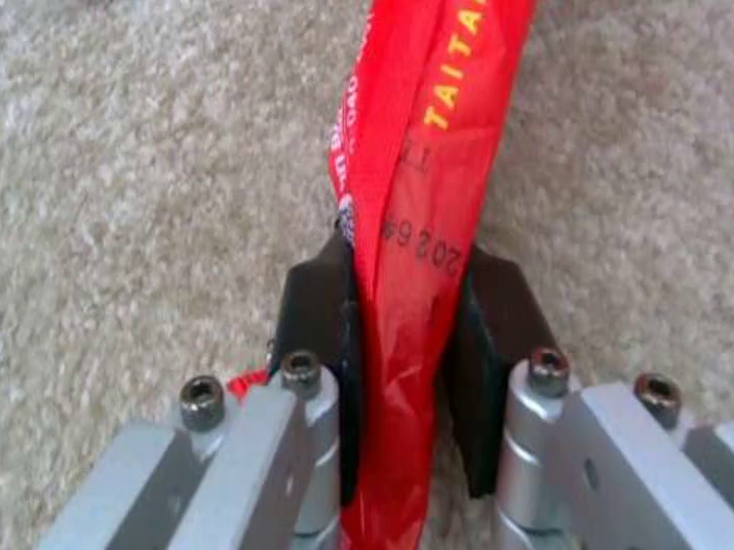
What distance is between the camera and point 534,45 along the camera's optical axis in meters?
0.148

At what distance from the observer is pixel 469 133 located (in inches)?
3.77

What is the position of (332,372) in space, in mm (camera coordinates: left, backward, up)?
(6, -86, -13)

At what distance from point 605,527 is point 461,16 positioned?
0.224 feet

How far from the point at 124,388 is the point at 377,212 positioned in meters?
0.075

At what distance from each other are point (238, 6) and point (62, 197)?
0.251 ft

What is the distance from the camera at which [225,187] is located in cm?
14.3

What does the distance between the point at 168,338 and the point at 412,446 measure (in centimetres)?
6.8

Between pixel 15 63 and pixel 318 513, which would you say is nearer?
pixel 318 513

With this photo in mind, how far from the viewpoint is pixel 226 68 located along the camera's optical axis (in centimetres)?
16.3

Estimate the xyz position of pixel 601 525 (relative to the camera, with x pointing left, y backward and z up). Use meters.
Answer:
(-0.032, -0.069, -0.026)

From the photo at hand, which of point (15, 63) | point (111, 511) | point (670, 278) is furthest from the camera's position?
point (15, 63)

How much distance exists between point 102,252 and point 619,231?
140 millimetres

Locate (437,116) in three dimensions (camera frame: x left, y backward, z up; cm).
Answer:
(-1.3, -9.4, 2.3)

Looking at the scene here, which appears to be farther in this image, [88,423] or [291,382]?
[88,423]

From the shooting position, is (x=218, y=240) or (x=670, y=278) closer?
(x=670, y=278)

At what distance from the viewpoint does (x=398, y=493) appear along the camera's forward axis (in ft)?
0.318

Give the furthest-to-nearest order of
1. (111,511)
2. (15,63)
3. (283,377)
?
(15,63) → (283,377) → (111,511)

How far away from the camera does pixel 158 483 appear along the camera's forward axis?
0.068 metres

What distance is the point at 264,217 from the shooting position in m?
0.137

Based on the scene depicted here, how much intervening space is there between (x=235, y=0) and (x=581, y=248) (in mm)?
133

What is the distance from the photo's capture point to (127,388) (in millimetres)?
123

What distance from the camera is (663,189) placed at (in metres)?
0.124
